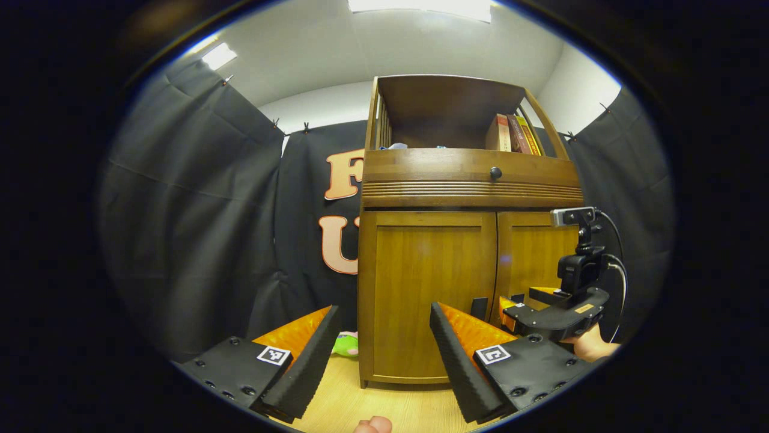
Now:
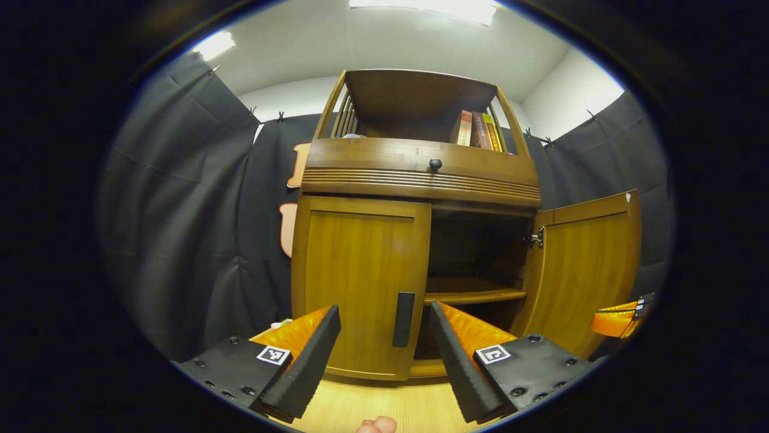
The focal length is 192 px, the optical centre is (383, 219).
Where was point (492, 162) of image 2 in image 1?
[542, 167]
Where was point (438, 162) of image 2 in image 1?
[498, 171]
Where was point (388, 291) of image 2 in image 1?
[459, 299]
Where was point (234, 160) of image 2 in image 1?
[264, 174]
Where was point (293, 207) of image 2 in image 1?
[336, 220]
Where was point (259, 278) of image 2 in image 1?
[300, 292]
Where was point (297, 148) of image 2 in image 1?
[329, 159]
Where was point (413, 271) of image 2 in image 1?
[483, 278]
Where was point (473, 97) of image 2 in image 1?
[503, 100]
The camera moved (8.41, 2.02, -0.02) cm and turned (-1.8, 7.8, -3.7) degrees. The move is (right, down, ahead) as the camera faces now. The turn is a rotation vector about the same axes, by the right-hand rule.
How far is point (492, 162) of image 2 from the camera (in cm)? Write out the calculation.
In image 1: (542, 167)
Lens distortion: too large to triangulate
Depth by eye: about 37.8 cm
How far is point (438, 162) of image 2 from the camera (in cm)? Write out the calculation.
In image 1: (498, 171)
Lens distortion: too large to triangulate
Depth by eye: about 36.3 cm
